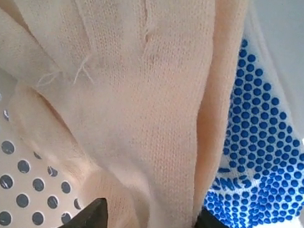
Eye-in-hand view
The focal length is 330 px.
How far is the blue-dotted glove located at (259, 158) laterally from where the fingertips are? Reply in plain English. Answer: Approximately 5.0cm to the right.
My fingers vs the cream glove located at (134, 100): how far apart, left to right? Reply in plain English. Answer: It's 0.4cm to the left.
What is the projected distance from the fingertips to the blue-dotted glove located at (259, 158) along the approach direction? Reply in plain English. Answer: 1.2cm or so.
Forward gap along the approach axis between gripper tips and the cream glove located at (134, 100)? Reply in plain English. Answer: 1.1cm.
